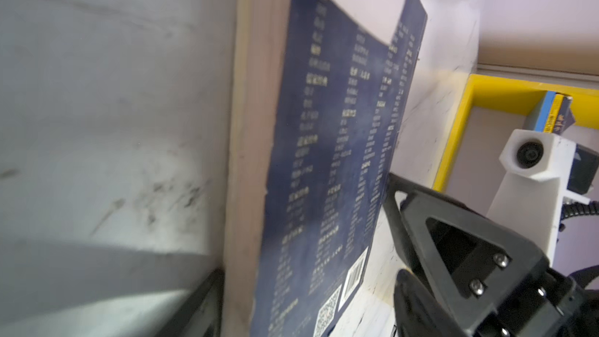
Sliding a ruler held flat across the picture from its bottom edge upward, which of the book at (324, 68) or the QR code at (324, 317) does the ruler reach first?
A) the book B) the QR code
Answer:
B)
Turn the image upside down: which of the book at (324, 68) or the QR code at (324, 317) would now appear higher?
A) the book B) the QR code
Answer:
B)
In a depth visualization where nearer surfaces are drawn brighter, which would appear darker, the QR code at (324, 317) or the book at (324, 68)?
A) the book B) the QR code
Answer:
B)
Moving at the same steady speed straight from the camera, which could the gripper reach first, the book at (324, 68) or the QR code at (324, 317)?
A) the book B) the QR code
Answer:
A)
